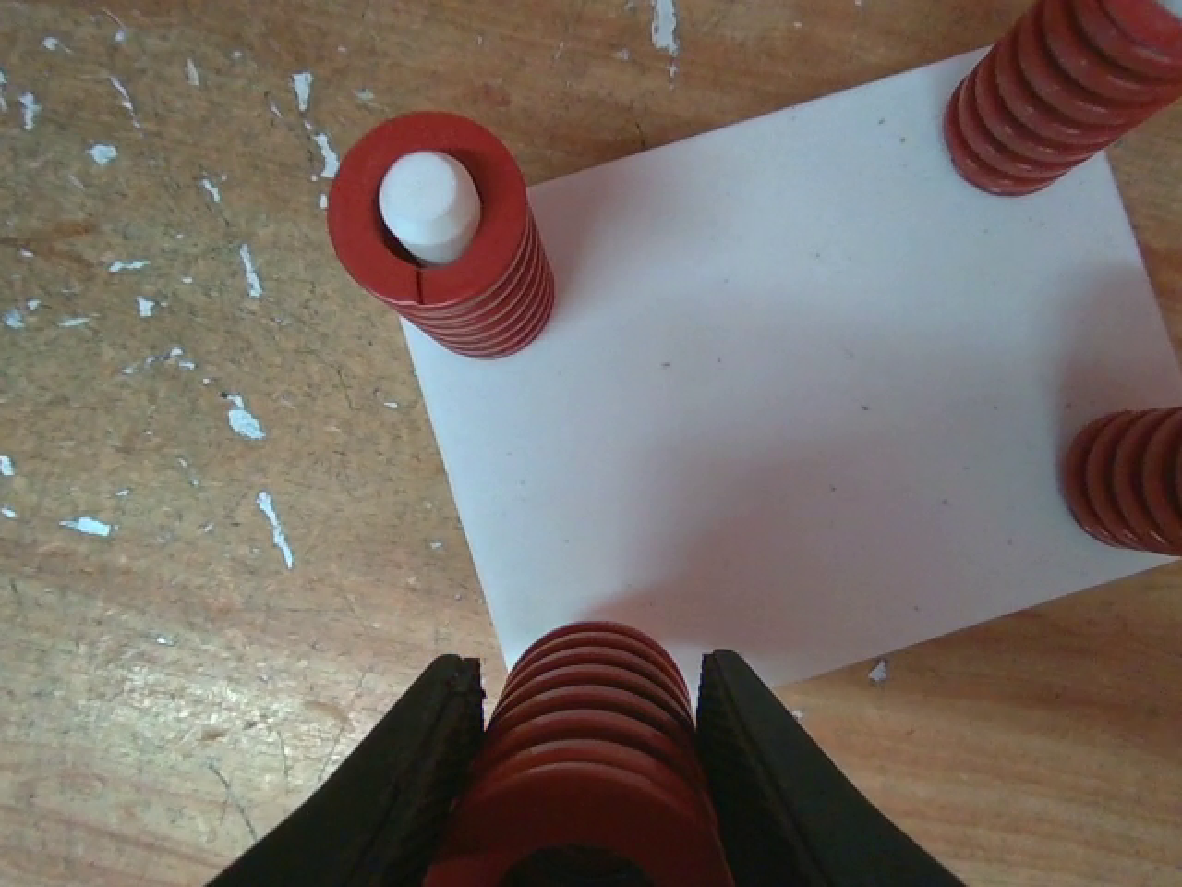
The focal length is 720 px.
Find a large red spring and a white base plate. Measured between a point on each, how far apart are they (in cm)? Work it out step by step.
Large red spring: pixel (586, 730), depth: about 7.8 cm
White base plate: pixel (795, 370), depth: about 15.5 cm
Offset in the image plane: about 6.5 cm
Depth offset = 15.5 - 7.8 = 7.7 cm
Distance = sqrt(offset in the image plane^2 + depth offset^2) = sqrt(6.5^2 + 7.7^2) = 10.1 cm
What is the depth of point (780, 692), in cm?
16.8
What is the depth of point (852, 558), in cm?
15.3
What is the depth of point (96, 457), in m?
0.171
